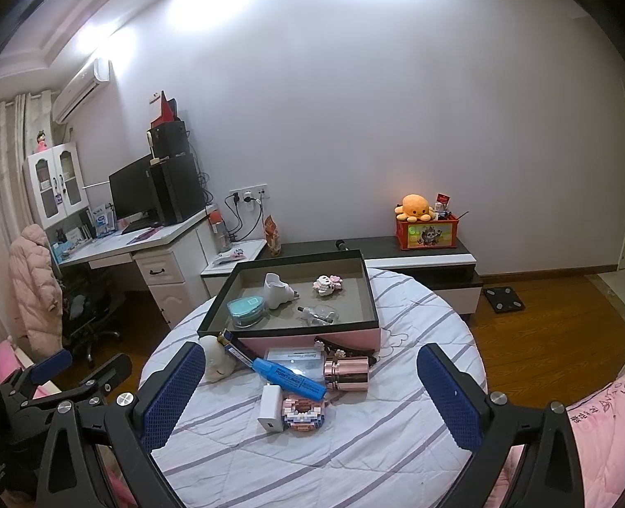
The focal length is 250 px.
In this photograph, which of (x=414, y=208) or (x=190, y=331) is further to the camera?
(x=414, y=208)

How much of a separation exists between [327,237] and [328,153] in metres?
0.502

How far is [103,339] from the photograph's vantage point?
1521 millimetres

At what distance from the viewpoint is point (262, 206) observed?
152.6 centimetres

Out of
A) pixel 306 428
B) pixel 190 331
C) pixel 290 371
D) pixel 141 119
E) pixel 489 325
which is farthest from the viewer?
pixel 141 119

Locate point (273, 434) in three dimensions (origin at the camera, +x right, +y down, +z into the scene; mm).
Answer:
(-46, 214, 246)

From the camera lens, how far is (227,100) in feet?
4.117

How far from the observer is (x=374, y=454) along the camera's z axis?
0.670 feet

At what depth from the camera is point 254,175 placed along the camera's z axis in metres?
1.449

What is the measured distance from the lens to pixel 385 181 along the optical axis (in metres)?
1.367

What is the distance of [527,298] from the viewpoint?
1.264 metres

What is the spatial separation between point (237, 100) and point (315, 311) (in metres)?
1.382

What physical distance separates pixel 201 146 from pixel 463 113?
62.50 inches

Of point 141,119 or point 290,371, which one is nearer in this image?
point 290,371

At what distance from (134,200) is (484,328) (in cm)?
236.6

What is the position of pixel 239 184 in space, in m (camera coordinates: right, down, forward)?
(-0.443, -0.432, 1.480)

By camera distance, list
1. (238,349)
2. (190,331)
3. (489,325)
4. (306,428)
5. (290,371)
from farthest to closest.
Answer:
(489,325), (190,331), (238,349), (290,371), (306,428)

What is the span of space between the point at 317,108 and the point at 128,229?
4.910 feet

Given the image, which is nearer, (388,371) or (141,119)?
(388,371)

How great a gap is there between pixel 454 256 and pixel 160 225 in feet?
5.420

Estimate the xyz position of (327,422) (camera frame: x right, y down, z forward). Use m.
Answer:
(0.019, 0.200, 0.254)

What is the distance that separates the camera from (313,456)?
0.214 metres

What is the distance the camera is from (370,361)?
32.7 cm
